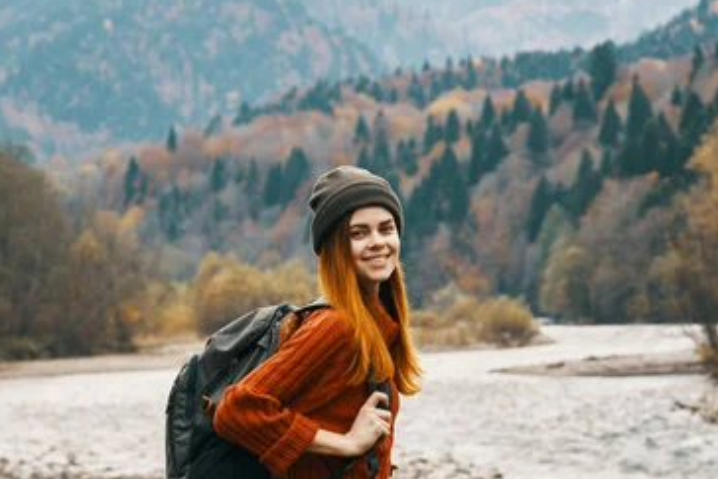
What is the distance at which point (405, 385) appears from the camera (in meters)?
3.51

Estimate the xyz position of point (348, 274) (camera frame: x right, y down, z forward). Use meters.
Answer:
(-0.03, 0.10, 3.31)

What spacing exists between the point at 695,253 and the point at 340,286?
34.8 metres

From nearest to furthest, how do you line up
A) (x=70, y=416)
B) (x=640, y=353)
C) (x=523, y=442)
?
(x=523, y=442) < (x=70, y=416) < (x=640, y=353)

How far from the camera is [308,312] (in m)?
3.27

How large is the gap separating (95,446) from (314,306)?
750 inches

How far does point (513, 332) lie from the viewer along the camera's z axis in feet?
205

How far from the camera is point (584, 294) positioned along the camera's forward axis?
78371 mm

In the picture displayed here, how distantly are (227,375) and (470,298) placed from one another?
6565 centimetres

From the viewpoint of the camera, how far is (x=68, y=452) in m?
20.5

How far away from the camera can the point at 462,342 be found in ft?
204

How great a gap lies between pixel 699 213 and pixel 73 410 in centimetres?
1982

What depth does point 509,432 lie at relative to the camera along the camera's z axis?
24.3m

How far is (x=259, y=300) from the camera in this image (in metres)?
73.1

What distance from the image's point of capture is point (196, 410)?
3251 millimetres

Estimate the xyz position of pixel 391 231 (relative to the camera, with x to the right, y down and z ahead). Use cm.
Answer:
(9, -2, 341)

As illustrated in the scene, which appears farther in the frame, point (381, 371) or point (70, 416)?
point (70, 416)

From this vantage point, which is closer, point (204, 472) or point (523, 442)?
point (204, 472)

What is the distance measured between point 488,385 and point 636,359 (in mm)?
10252

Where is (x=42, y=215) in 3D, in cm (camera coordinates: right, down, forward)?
(-1329, -99, 5146)

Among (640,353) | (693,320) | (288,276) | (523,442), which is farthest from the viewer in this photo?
(288,276)

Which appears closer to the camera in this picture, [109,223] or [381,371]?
[381,371]

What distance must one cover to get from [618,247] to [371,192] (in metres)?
76.2
